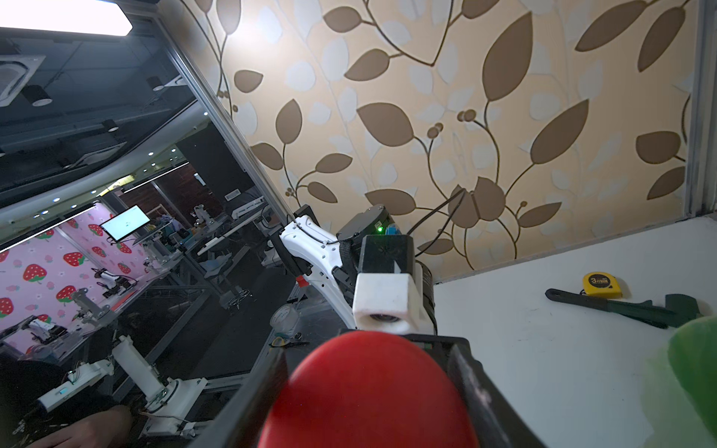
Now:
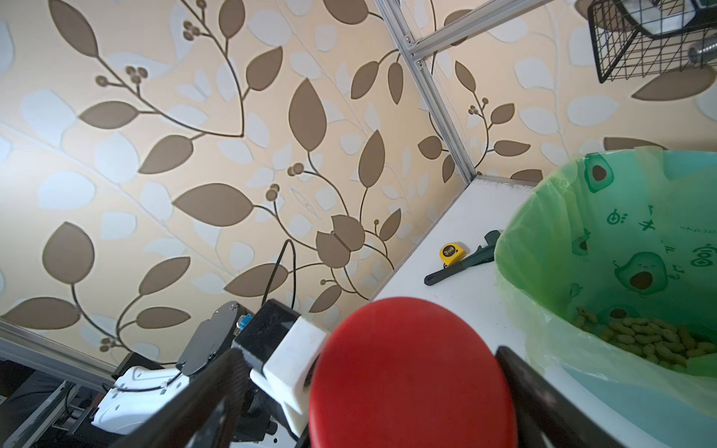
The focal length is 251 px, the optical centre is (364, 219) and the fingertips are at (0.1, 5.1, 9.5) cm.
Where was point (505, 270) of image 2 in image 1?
[677, 357]
